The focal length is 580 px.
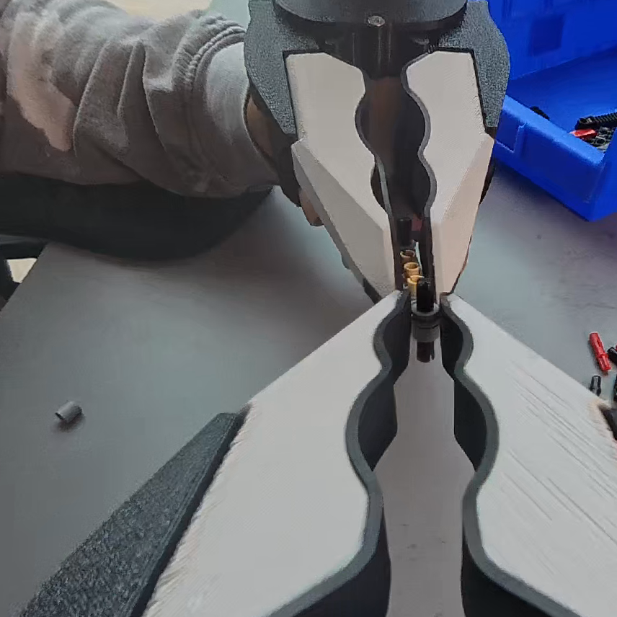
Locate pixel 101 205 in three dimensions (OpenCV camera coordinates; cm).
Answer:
(-11.5, -5.8, 38.6)

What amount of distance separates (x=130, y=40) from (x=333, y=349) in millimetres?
287

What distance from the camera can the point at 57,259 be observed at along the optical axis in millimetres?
380

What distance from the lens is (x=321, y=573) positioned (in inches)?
2.69

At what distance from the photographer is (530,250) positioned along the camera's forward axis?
0.339 m

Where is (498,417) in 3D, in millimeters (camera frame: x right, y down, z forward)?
(31, 18, 89)

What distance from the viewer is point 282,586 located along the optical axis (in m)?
0.068

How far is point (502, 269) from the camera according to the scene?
12.99 inches

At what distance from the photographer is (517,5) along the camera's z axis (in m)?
0.460

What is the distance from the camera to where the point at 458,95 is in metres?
0.195

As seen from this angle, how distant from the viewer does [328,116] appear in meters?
0.194

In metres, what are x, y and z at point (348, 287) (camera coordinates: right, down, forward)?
(0.027, -0.010, 0.333)

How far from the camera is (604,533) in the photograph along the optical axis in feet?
0.217
